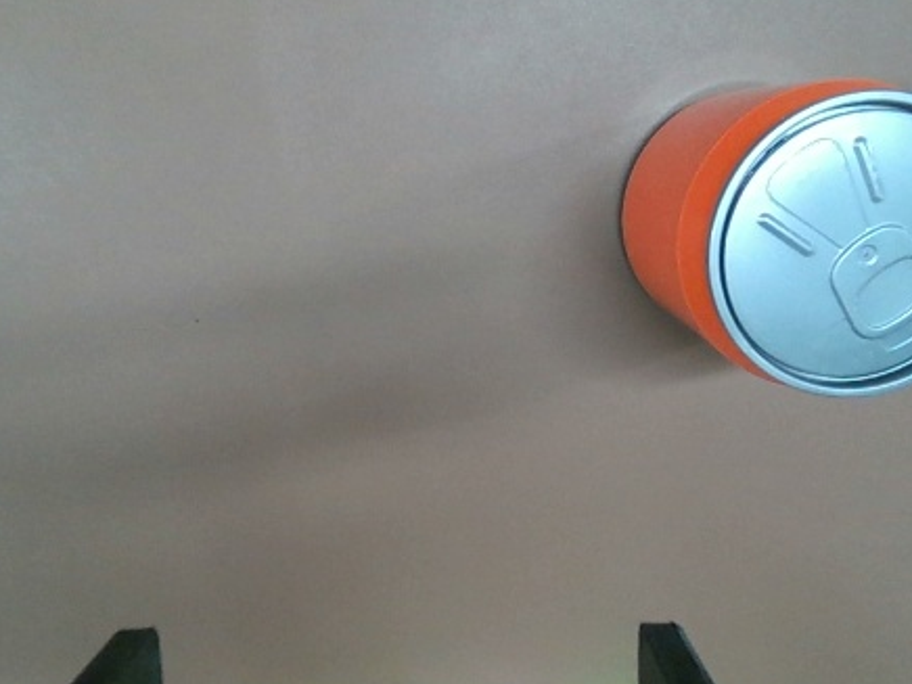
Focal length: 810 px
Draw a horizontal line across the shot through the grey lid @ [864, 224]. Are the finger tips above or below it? Below
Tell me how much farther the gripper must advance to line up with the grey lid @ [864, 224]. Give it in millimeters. 271 mm
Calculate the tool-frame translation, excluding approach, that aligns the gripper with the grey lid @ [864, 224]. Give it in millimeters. Right 230 mm / up 91 mm
